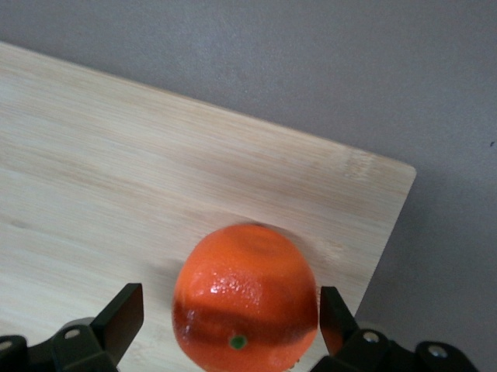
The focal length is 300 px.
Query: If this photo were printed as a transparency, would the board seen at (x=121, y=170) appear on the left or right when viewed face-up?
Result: left
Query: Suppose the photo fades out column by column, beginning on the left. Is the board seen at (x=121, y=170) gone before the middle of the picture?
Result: yes
